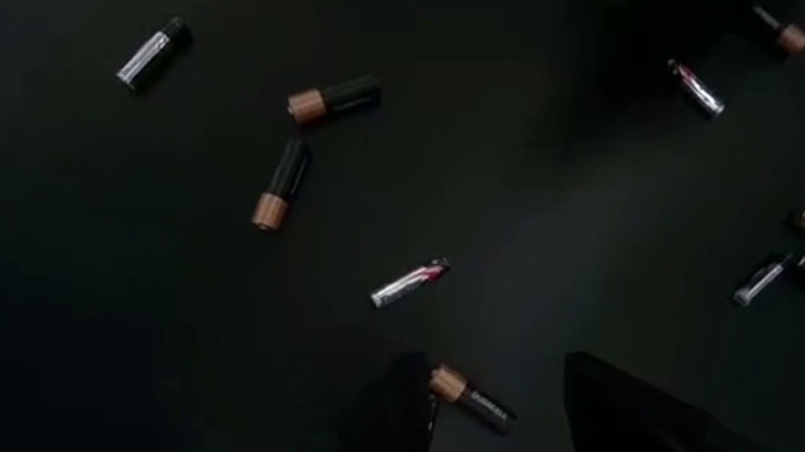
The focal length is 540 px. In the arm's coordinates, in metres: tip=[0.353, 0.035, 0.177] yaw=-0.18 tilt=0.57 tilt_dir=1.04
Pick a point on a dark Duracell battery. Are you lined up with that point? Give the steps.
Dark Duracell battery: at (291, 169)
Where the gripper would land: (396, 378)
Offset right in the image ≈ -0.057 m
Offset up in the image ≈ 0.106 m
Image right, in the arm's axes = (cos(yaw), sin(yaw)) = (cos(-0.18), sin(-0.18)) = (0.984, -0.179)
Image up, in the arm's axes = (-sin(yaw), cos(yaw)) = (0.179, 0.984)
Move = offset right * image right + offset up * image up = -0.057 * (0.984, -0.179) + 0.106 * (0.179, 0.984) = (-0.037, 0.115) m
Target = tip + move = (0.353, 0.035) + (-0.037, 0.115) = (0.316, 0.150) m
Length of the move = sqrt((-0.037)^2 + 0.115^2) = 0.121 m
Lined up (within 0.02 m)? 0.121 >= 0.02, so no
